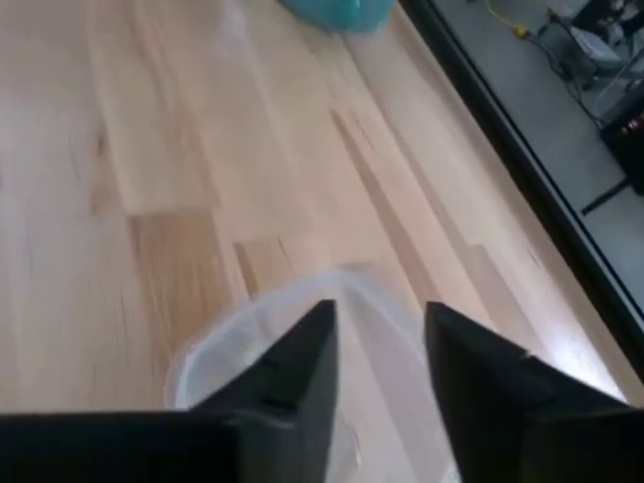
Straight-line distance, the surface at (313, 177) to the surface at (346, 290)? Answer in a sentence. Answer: The segment joining the surface at (313, 177) and the surface at (346, 290) has a length of 0.073m.
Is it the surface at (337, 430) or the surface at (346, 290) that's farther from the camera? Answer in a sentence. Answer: Comparing the surface at (337, 430) with the surface at (346, 290), the object at greater depth is the surface at (346, 290).
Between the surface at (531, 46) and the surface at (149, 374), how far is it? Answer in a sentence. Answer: Between the surface at (149, 374) and the surface at (531, 46), the distance is 3.135m.
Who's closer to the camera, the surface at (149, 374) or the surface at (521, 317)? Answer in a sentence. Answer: Of the surface at (149, 374) and the surface at (521, 317), the camera is closer to the surface at (149, 374).
